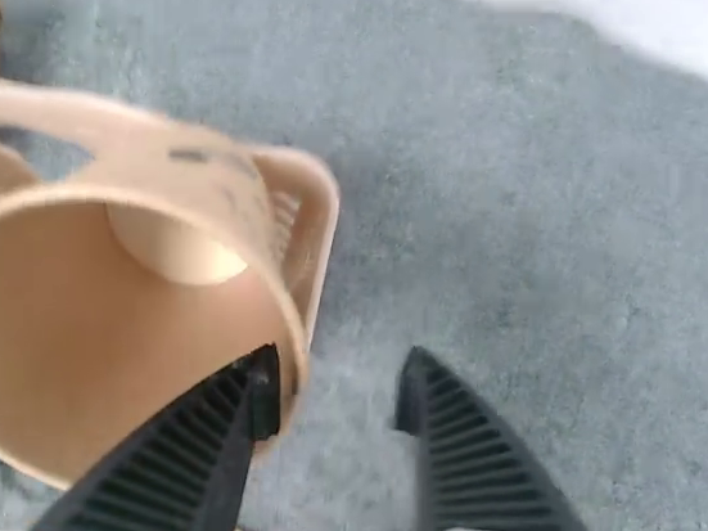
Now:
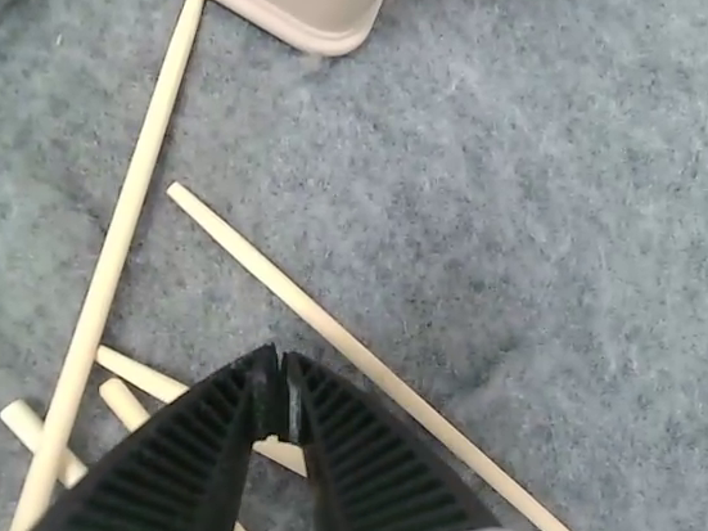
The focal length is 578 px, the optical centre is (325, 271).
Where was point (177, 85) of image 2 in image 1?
hidden
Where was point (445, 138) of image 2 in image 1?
[339, 417]
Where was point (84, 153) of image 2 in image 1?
hidden
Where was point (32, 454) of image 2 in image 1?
out of view
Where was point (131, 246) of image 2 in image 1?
out of view
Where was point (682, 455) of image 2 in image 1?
out of view
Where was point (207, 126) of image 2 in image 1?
hidden
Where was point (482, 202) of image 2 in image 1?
[368, 450]
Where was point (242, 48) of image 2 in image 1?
hidden
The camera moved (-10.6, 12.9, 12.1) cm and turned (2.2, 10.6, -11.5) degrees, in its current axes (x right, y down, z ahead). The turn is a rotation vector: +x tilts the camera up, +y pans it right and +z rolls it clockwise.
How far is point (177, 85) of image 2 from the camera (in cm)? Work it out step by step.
Same point in image 1: hidden, so can't triangulate
Estimated depth ≈ 15.9 cm
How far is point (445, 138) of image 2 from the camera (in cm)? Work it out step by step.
Same point in image 1: (339, 417)
Lens distortion: small
With the camera's turn undone = (339, 417) rotated by (-2.2, -10.6, 11.5) degrees = (199, 433)
Parallax in y = 433 - 138 = 295 px
Pixels from centre = 433 - 271 = 162 px
Depth = (focal length * move down - pixels from centre * move ahead) / parallax = (578 * 12.9 - 162 * 12.1) / 295 = (7456.2 - 1960.2) / 295 = 5496 / 295 = 18.6 cm
